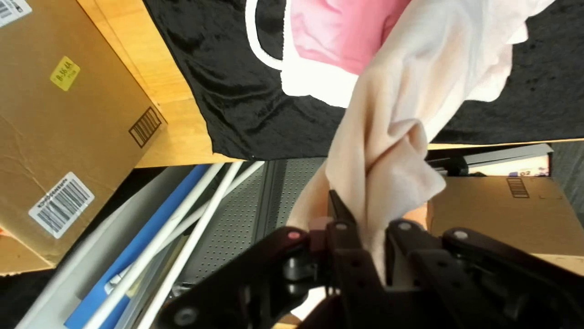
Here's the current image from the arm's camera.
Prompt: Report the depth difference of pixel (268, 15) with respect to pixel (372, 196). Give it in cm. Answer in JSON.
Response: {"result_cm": 31.1}

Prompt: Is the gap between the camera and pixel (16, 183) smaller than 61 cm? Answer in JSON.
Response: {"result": true}

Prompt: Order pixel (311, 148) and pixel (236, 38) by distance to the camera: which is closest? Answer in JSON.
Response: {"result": "pixel (236, 38)"}

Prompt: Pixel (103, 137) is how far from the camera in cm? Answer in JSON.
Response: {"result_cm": 51.1}

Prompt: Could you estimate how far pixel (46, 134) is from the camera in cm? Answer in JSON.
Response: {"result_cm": 43.4}

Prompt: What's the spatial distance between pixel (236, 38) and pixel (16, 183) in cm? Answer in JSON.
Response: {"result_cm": 33.5}

